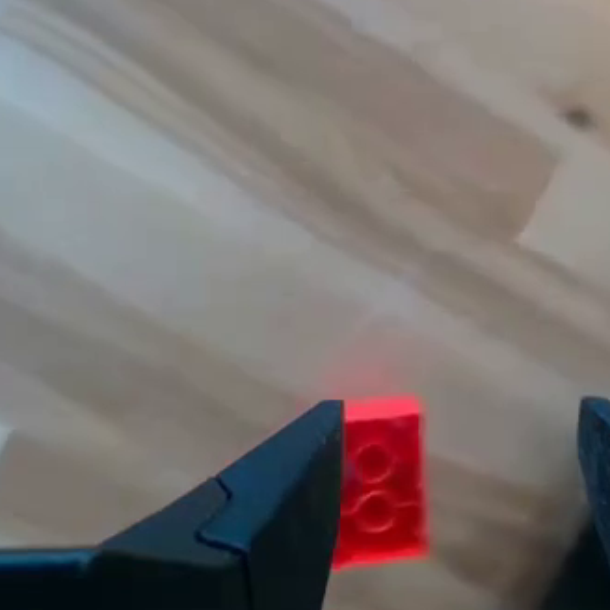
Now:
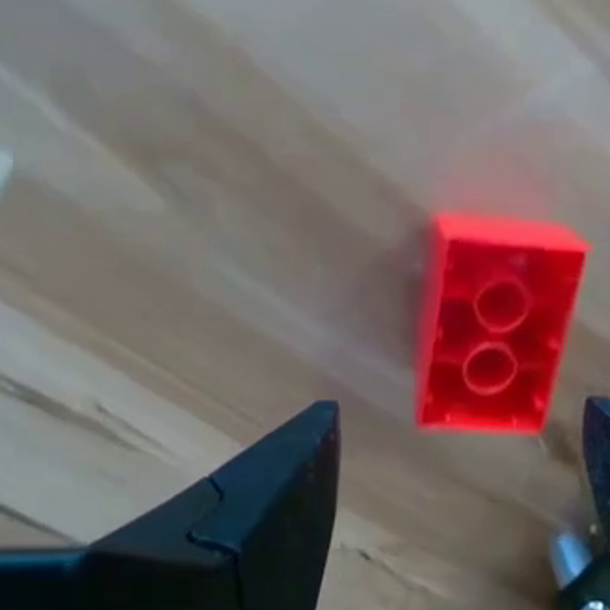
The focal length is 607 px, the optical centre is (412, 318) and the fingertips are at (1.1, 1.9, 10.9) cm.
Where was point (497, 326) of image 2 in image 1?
[372, 479]
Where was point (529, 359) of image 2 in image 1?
[404, 499]
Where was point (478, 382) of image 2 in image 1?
[370, 524]
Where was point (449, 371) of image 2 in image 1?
[346, 520]
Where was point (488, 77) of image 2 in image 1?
[336, 306]
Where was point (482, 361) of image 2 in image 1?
[369, 508]
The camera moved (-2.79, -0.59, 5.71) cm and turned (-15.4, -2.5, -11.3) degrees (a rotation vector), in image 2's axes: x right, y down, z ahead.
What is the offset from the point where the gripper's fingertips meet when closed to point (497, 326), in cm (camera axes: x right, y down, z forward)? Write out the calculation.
Same point in image 1: (372, 479)
Lens distortion: small
With the camera's turn undone = (372, 479) rotated by (15.4, 2.5, 11.3) degrees = (385, 305)
Parallax in x = 385 - 497 = -112 px
Pixels from centre = 385 - 412 = -27 px
Depth = (focal length · move right - pixels from centre · move ahead) / parallax = (607 · (-2.79) - (-27) · 5.71) / (-112) = (-1693.53 - (-154.17)) / (-112) = -1539.36 / (-112) = 13.7 cm
Right of the camera = (x - centre x) · depth / focal length = (497 - 412) · 13.7 / 607 = 1.9 cm
Down from the camera = (y - centre y) · depth / focal length = (326 - 318) · 13.7 / 607 = 0.2 cm
From the fingertips = (right, down, depth) - fingertips = (1.9, 0.2, 13.7) - (1.1, 1.9, 10.9) = (0.8, -1.7, 2.8) cm
Would the fingertips close on that exact spot? no
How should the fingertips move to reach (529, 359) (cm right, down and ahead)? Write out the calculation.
Same point in image 1: (404, 499)
Lens distortion: small
With the camera's turn undone = (404, 499) rotated by (15.4, 2.5, 11.3) degrees = (412, 329)
Parallax in x = 412 - 529 = -117 px
Pixels from centre = 412 - 412 = 0 px
Depth = (focal length · move right - pixels from centre · move ahead) / parallax = (607 · (-2.79) - 0 · 5.71) / (-117) = (-1693.53 - 0) / (-117) = -1693.53 / (-117) = 14.5 cm
Right of the camera = (x - centre x) · depth / focal length = (529 - 412) · 14.5 / 607 = 2.8 cm
Down from the camera = (y - centre y) · depth / focal length = (359 - 318) · 14.5 / 607 = 1.0 cm
From the fingertips = (right, down, depth) - fingertips = (2.8, 1.0, 14.5) - (1.1, 1.9, 10.9) = (1.7, -0.9, 3.6) cm
Would the fingertips close on that exact spot? no
